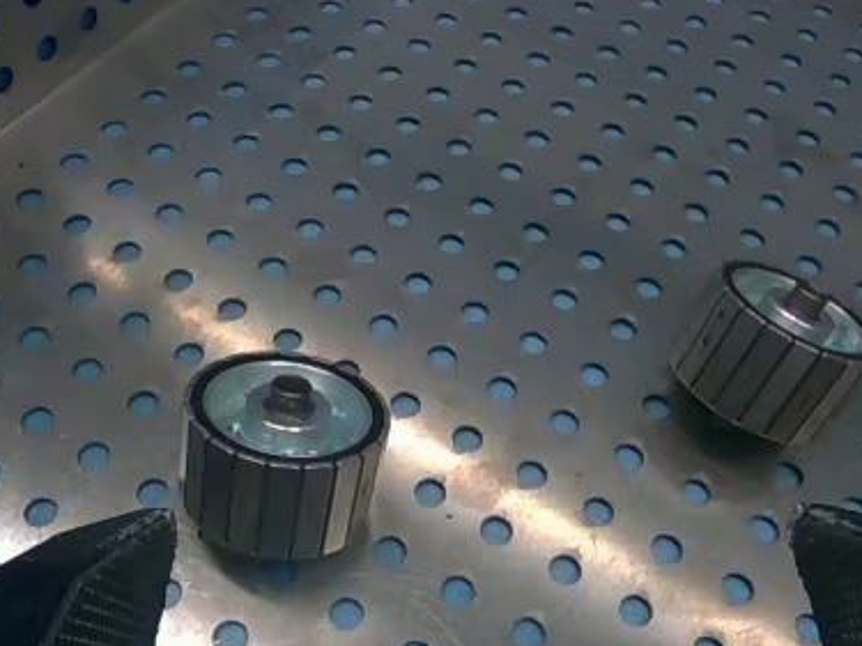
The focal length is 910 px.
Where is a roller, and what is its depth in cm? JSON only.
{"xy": [283, 458], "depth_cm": 16.1}
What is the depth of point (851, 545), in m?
0.09
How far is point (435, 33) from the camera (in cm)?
28.8
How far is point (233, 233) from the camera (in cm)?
23.6
